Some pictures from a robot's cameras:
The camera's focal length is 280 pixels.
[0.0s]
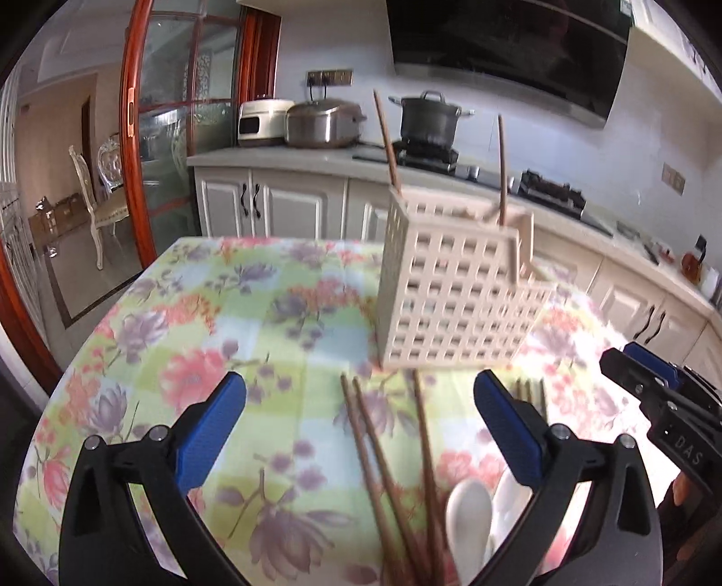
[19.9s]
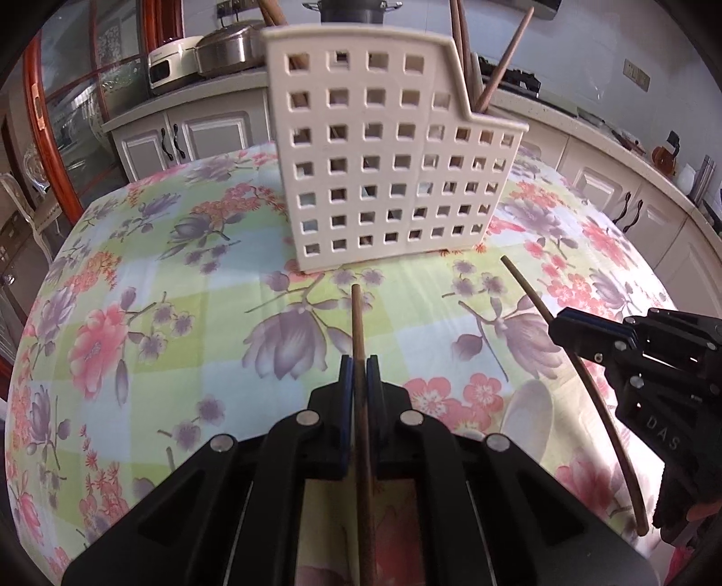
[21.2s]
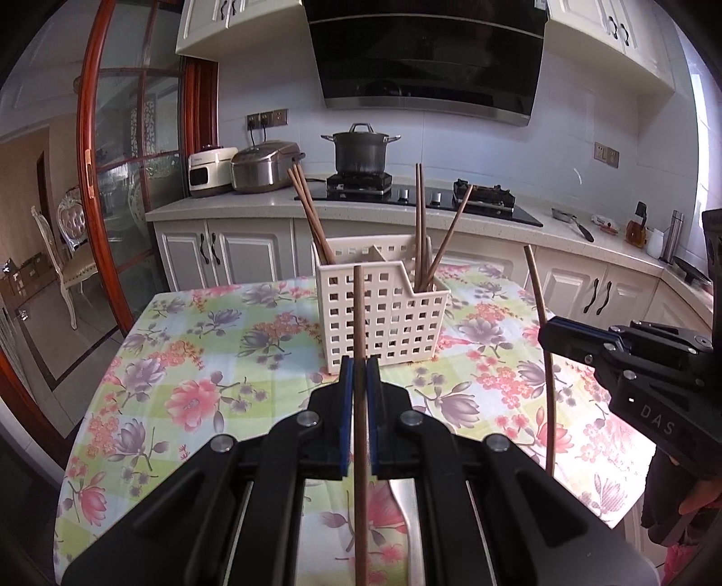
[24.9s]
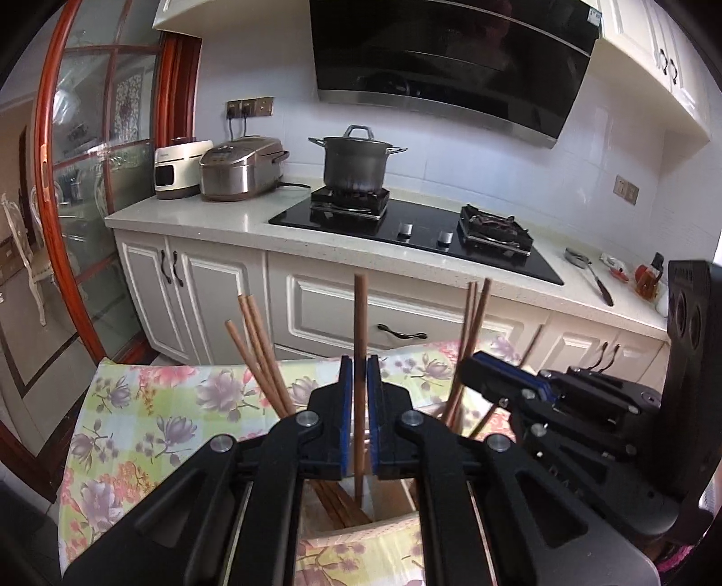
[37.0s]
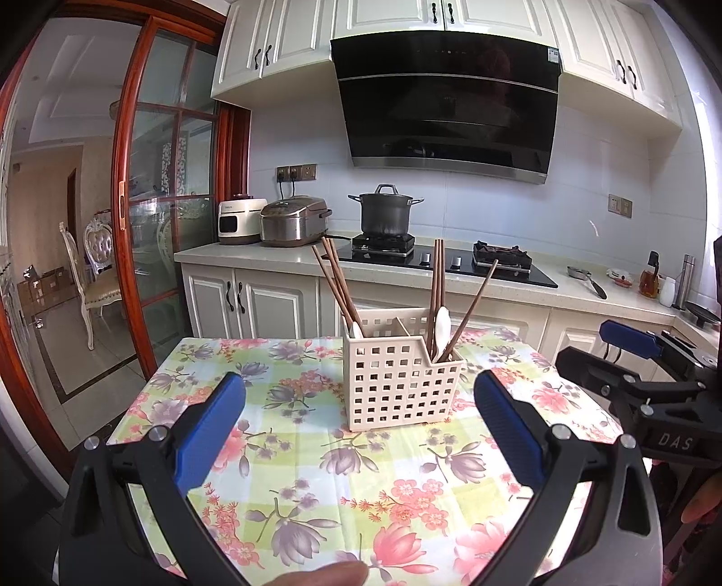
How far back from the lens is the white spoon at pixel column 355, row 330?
Around 303 mm.
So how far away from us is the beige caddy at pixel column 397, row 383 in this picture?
Around 321 mm.
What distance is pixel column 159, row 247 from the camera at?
Around 1170 mm.
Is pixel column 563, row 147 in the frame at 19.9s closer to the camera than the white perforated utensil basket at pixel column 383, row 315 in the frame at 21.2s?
No.
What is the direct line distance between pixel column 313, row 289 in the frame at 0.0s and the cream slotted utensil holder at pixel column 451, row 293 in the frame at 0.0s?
Around 197 mm.
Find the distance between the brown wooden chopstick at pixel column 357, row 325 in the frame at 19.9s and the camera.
Around 145 mm.
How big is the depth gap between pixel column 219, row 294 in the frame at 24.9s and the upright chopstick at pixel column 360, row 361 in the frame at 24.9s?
Around 660 mm.
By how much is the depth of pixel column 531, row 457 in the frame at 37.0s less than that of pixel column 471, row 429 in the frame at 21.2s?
200 mm.
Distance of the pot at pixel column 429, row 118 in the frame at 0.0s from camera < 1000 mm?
Yes.
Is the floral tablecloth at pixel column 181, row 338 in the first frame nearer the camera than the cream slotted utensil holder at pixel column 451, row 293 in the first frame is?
No.
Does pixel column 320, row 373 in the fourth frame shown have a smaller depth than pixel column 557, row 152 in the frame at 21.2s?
Yes.
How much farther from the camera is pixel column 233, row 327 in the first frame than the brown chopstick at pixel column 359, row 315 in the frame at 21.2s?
129 mm.
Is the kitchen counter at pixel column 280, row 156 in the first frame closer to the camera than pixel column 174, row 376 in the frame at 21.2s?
No.
